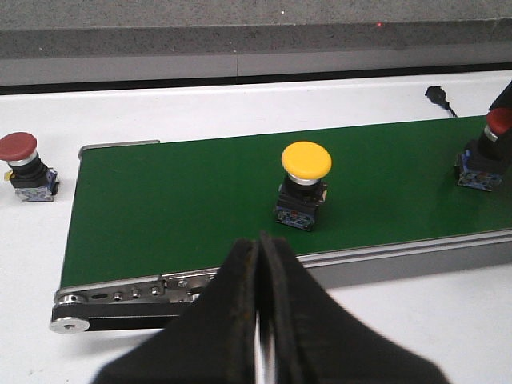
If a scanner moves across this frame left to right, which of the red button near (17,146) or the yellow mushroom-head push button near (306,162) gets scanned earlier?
the red button
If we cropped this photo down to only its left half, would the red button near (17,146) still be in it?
yes
